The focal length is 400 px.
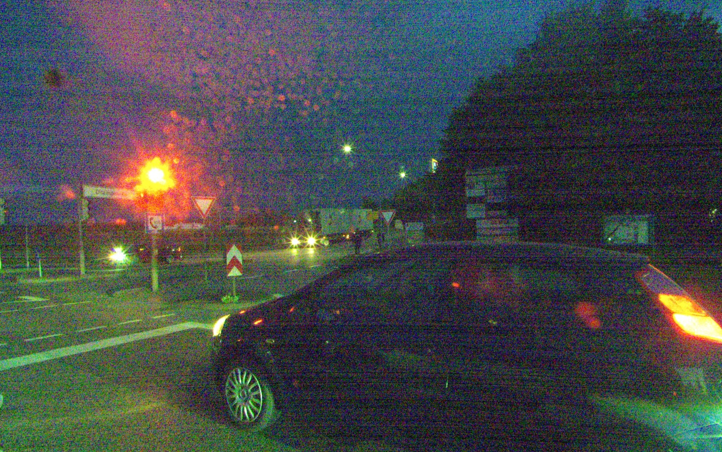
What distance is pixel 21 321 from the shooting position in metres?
7.52

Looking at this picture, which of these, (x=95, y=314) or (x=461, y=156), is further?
(x=461, y=156)

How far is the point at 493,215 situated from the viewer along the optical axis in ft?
81.9

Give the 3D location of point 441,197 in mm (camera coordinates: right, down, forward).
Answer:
(5852, -1997, 29252)

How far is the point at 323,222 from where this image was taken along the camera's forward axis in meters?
43.6

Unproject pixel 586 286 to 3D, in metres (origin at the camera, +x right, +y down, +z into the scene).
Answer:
(1.22, 0.31, 2.15)

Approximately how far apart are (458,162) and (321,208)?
67.4 ft

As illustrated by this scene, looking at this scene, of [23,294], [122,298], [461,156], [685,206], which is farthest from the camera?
[461,156]

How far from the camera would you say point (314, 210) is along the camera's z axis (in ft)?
144

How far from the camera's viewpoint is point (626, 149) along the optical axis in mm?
19276

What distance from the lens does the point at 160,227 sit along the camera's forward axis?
11977 millimetres

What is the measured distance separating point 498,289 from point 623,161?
75.5 ft

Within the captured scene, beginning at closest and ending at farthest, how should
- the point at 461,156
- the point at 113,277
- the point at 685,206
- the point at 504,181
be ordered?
the point at 113,277 < the point at 685,206 < the point at 504,181 < the point at 461,156

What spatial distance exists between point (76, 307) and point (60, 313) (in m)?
0.85

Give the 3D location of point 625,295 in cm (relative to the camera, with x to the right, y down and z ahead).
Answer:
(131, 33, 197)

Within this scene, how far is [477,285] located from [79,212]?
19.3 m

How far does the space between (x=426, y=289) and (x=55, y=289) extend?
14475 mm

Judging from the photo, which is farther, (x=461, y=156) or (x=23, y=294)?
(x=461, y=156)

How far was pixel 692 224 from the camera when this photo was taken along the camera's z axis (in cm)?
3149

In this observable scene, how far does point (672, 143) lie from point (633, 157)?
1639 millimetres

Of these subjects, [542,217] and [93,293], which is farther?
[542,217]

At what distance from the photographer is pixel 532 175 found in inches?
827

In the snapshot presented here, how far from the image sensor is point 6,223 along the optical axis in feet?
68.9
